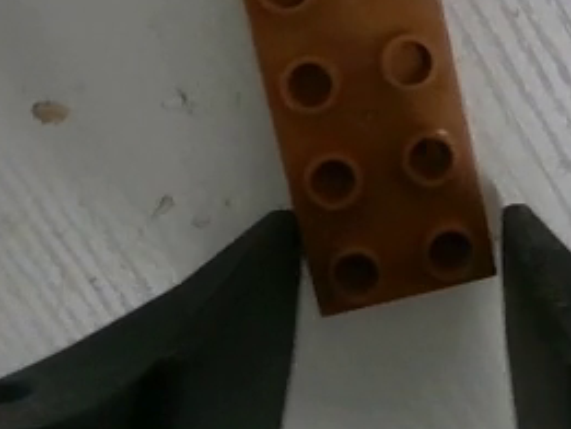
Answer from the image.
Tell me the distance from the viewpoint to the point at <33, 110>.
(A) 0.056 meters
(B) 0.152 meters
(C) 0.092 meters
(B)
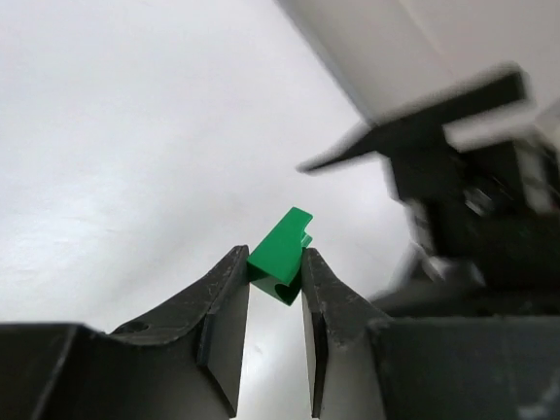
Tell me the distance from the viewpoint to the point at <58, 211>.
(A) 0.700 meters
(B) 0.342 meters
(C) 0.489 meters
(B)
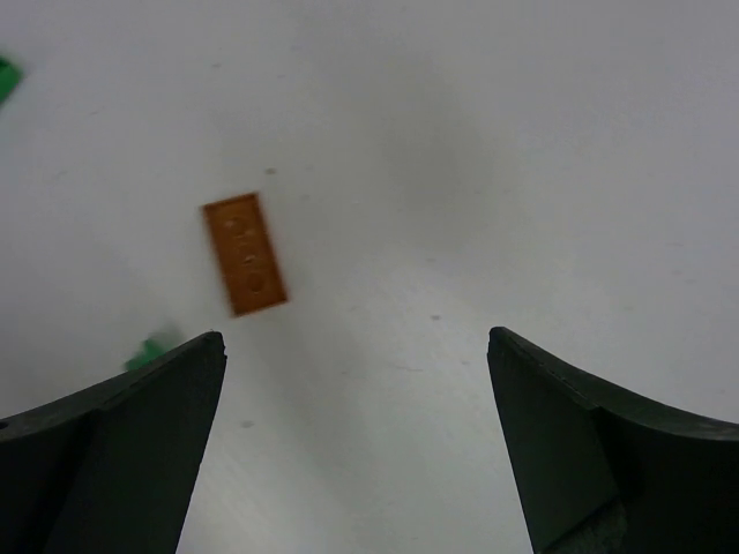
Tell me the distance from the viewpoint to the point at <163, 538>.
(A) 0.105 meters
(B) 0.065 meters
(A)
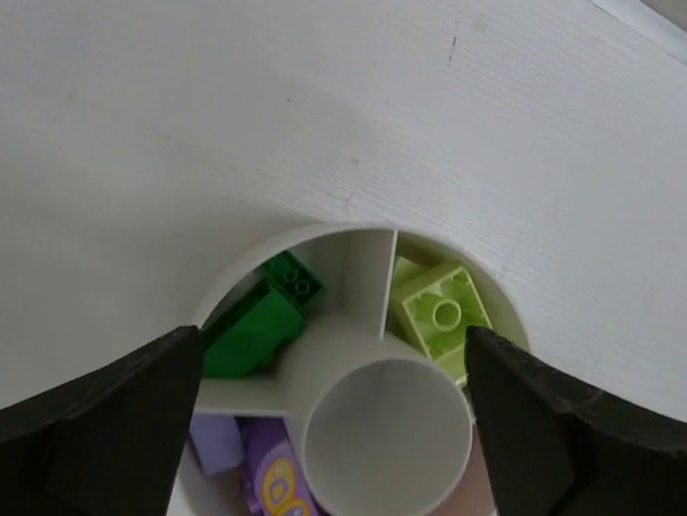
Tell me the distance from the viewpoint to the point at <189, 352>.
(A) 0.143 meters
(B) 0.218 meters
(A)
